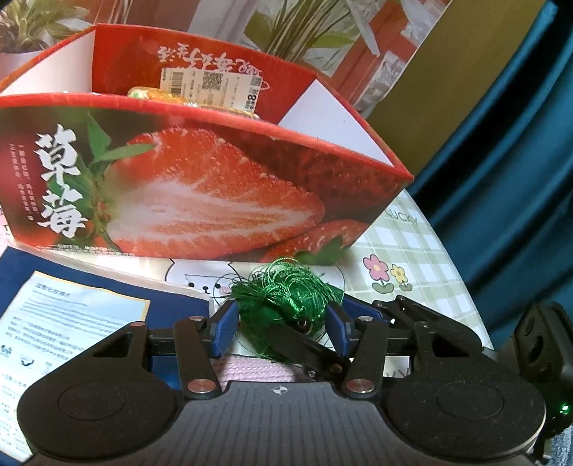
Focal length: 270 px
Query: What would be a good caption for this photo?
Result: A black gripper reaches for a shiny green bundle beside a box printed with strawberries.
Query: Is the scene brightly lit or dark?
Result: Brightly lit
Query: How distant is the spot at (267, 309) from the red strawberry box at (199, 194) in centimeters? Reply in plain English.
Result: Straight-line distance, the red strawberry box at (199, 194) to the spot at (267, 309): 8.0 centimetres.
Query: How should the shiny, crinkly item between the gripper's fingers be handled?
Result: Hold it with a light grip so its thin strands aren't crushed or torn.
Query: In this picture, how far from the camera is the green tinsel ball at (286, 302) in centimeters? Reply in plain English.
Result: From the viewpoint of this photo, the green tinsel ball at (286, 302) is 15.7 centimetres away.
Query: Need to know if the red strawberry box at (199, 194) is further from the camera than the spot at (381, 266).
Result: No
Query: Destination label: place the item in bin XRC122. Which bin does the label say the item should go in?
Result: XRC122
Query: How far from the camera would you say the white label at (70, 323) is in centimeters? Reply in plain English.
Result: Measured from the camera, the white label at (70, 323) is 10.6 centimetres away.
